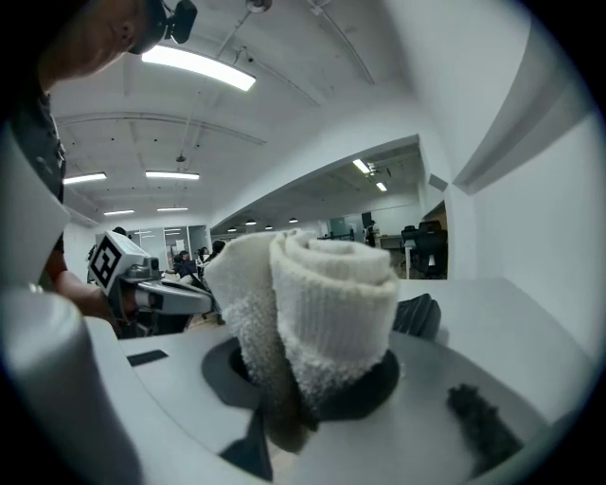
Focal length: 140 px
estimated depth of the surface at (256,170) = 321.3 centimetres
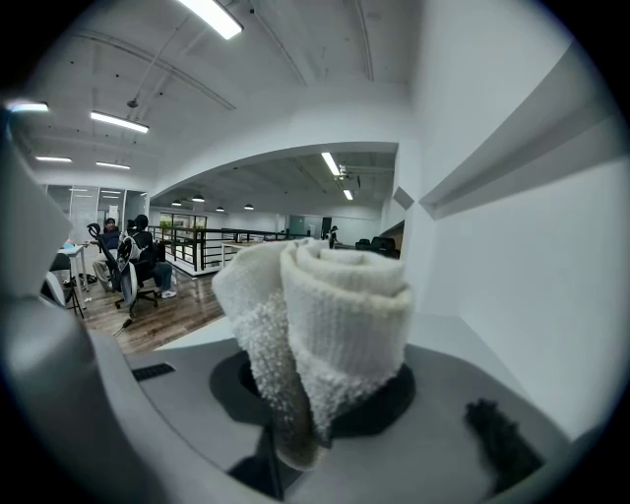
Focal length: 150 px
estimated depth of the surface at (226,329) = 40.9 centimetres
